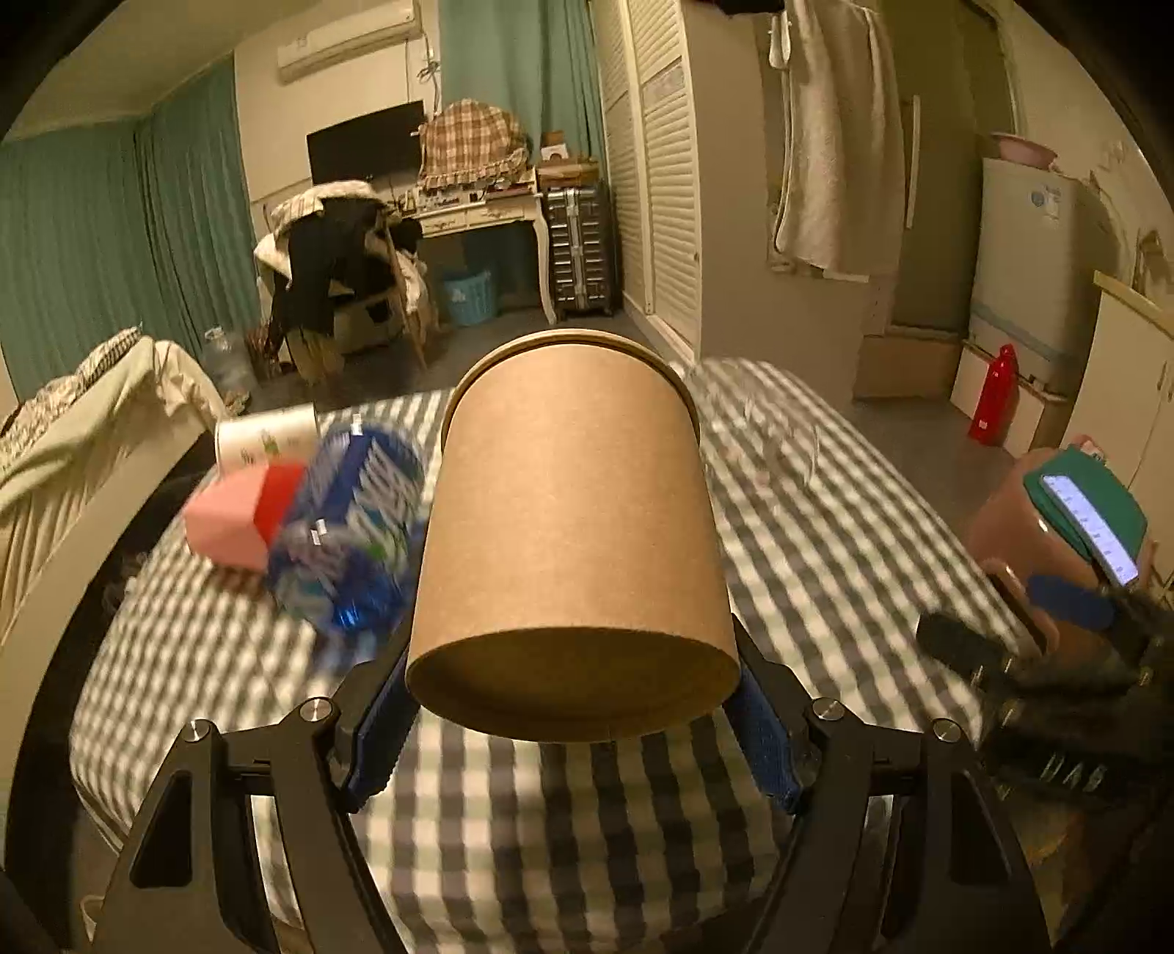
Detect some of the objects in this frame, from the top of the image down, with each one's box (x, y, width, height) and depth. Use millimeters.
silver suitcase: [544, 182, 71, 134]; 2080 mm
blue trash bin: [442, 269, 55, 58]; 2279 mm
blue plastic bottle: [266, 419, 158, 218]; 167 mm
pink box: [183, 462, 122, 110]; 197 mm

